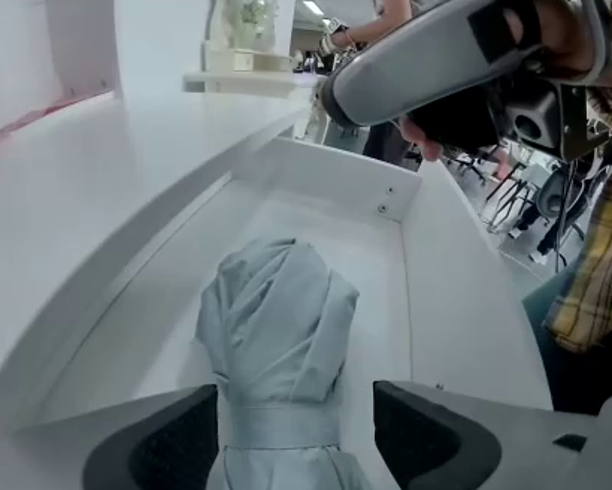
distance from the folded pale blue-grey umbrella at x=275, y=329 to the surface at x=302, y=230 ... 8 inches
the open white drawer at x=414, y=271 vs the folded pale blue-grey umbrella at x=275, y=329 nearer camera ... the folded pale blue-grey umbrella
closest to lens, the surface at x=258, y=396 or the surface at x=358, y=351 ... the surface at x=258, y=396
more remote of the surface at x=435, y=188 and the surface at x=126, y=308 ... the surface at x=435, y=188
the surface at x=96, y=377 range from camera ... 4 inches
